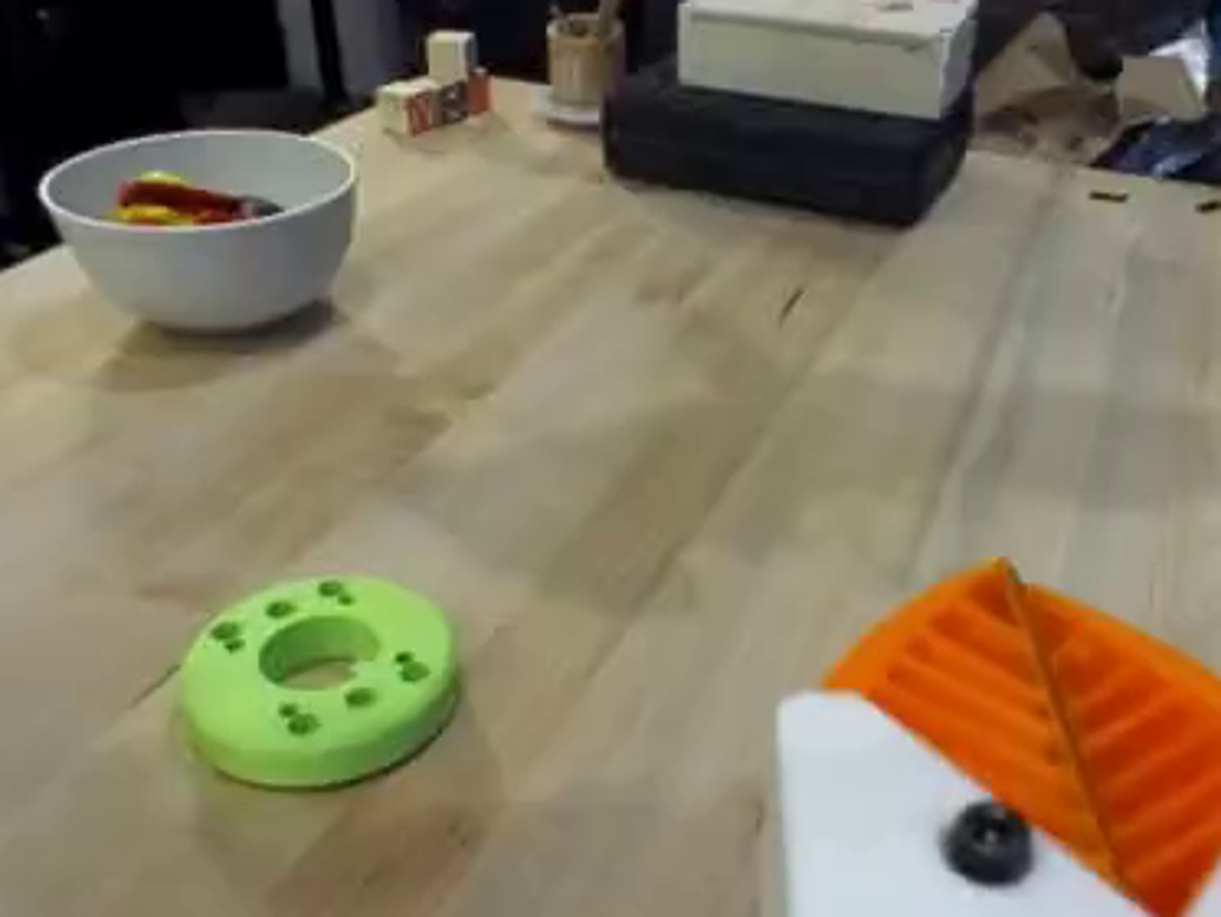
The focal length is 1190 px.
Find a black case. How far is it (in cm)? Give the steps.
Position in the image: (780, 135)
Edges: (604, 124), (959, 159)
Size in the image = √((959 - 604)² + (159 - 124)²) = 357 px
Real size ≈ 24.7 cm
Distance from the camera = focal length × real size / size in the image = 1190 × 24.7 / 357 = 82.3 cm
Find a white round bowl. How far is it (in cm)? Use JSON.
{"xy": [194, 224], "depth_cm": 60.5}
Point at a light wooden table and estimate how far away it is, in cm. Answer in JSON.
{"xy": [764, 381], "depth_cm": 60.9}
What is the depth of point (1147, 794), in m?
0.131
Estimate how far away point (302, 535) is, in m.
0.483
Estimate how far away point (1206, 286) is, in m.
0.737
